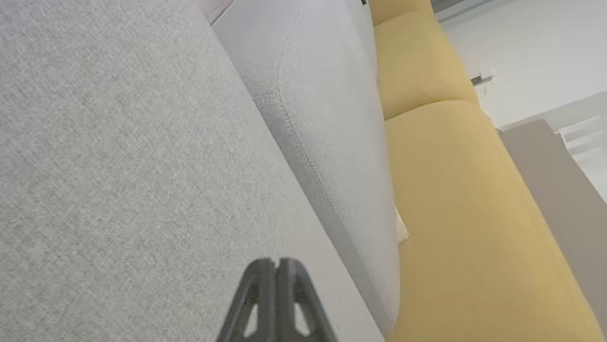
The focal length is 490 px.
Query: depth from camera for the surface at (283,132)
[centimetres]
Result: The surface at (283,132) sits about 68.4 cm away.
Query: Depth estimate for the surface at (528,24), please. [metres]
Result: Approximately 2.832 m.
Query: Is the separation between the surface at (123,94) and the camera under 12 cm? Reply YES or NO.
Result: NO
